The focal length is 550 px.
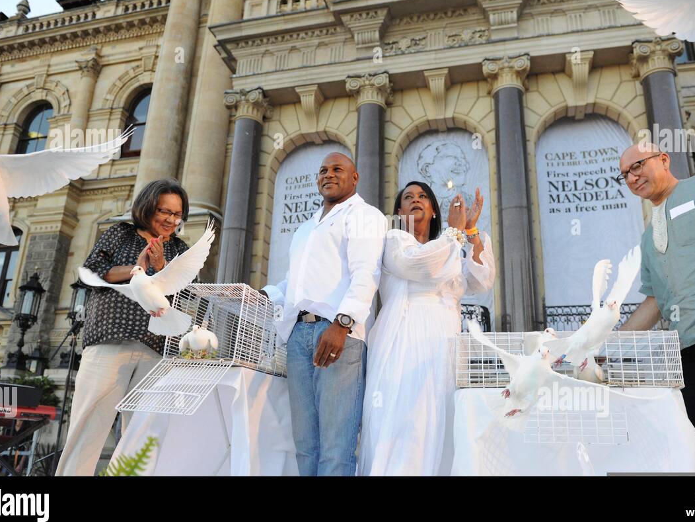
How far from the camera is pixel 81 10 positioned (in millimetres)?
21046

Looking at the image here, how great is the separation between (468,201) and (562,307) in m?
2.66

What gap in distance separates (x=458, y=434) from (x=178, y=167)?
45.3 feet

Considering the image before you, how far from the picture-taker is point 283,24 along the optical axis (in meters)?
12.0

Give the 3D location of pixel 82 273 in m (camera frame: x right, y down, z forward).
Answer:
(-1.43, 0.07, 3.06)

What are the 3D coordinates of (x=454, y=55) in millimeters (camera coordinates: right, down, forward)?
(2123, -4055, 10715)

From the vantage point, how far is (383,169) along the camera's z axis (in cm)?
1063

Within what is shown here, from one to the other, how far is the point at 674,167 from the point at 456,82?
4.46 meters

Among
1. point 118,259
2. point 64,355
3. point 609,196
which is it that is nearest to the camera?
point 118,259

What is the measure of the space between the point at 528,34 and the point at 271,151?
5727mm

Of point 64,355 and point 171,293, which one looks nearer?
point 171,293

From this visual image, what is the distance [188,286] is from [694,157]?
13.2 m

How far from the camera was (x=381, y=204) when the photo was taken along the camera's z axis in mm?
10304

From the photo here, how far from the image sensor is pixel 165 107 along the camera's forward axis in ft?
49.6

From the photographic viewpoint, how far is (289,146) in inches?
470

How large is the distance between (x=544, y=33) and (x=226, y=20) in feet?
26.0

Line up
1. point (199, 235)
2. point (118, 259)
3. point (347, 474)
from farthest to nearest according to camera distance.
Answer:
point (199, 235) > point (118, 259) > point (347, 474)

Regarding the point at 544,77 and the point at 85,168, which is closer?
the point at 85,168

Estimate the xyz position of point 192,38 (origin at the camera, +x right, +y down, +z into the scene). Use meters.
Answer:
(-4.50, -6.50, 16.27)

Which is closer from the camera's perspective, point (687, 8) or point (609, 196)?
point (687, 8)

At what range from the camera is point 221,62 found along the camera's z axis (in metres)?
14.2

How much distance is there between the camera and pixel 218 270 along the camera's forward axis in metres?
11.0

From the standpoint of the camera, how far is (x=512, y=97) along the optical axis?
396 inches
